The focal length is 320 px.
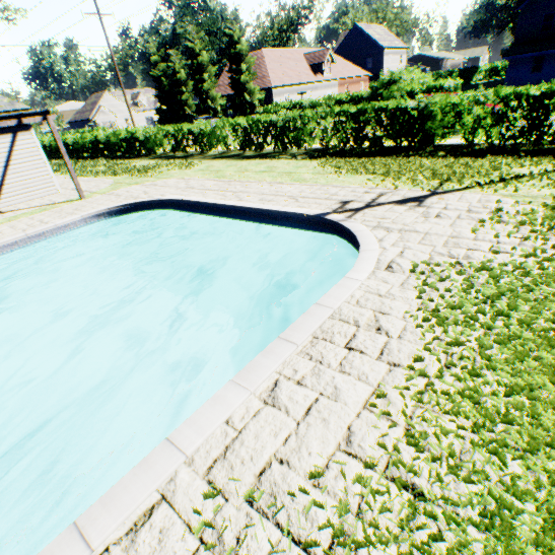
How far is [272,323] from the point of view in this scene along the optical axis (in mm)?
9317

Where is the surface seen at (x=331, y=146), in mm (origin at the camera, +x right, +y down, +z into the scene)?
(2576, -6267, 15936)

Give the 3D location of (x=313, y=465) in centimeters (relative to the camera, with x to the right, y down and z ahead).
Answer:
(28, 151, 255)

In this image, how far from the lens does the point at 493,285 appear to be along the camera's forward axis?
443 centimetres

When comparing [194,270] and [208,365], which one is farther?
[194,270]

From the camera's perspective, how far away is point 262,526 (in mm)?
2170

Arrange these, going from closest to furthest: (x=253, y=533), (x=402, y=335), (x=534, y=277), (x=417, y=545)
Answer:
(x=417, y=545)
(x=253, y=533)
(x=402, y=335)
(x=534, y=277)

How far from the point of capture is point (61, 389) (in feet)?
24.9

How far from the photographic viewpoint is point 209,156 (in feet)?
64.3

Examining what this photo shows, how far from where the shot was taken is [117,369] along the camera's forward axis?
26.4ft

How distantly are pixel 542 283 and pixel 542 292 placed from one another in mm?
222

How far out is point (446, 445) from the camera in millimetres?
2515

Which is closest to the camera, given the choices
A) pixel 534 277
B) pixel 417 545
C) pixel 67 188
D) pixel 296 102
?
pixel 417 545

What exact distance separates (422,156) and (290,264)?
661 cm

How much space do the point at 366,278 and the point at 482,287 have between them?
4.97ft

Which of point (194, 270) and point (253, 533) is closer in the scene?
point (253, 533)

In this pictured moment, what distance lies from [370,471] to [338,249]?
5.65 metres

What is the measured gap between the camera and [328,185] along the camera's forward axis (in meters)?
10.2

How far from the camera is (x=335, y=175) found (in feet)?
37.2

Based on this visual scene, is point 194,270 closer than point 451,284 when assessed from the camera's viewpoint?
No

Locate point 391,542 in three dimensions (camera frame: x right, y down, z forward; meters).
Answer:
(0.73, 1.71, 2.04)

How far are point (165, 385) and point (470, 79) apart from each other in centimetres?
6755

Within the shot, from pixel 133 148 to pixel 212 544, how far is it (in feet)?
91.6
